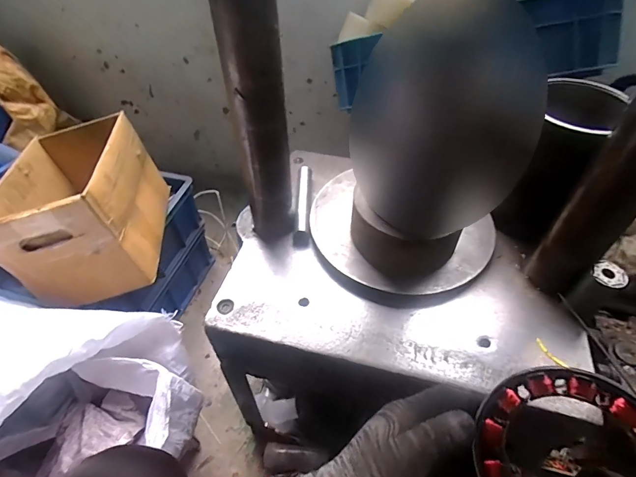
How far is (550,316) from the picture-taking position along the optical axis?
47.6 centimetres

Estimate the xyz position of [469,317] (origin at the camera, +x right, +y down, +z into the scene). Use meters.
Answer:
(0.190, 0.100, 0.477)

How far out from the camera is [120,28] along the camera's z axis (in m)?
1.035

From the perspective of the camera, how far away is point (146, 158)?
78.2cm

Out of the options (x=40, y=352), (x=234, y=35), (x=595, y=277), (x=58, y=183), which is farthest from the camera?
(x=58, y=183)

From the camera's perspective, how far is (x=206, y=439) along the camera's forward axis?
31.64 inches

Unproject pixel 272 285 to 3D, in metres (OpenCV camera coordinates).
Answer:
(-0.062, 0.064, 0.515)

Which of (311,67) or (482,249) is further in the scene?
(311,67)

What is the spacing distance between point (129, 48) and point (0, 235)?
73.8 centimetres

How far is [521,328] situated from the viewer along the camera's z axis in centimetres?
46.3

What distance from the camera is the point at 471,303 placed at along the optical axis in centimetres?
48.9

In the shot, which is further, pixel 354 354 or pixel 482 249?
pixel 482 249

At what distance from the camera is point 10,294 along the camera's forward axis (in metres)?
0.761

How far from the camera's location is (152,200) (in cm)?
75.3

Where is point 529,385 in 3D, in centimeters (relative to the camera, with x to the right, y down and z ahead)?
(14.9, 10.4, 26.8)

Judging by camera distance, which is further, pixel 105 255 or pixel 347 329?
pixel 105 255

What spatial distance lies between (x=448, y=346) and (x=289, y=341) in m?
0.190

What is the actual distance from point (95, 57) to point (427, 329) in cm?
120.6

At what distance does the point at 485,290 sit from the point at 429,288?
0.078m

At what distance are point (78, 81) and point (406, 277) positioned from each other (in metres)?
1.239

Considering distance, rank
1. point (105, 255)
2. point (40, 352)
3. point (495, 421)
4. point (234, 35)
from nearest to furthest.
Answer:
point (495, 421), point (234, 35), point (40, 352), point (105, 255)

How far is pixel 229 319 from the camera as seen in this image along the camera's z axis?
476 millimetres

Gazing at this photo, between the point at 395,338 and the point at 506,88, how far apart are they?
0.966 feet
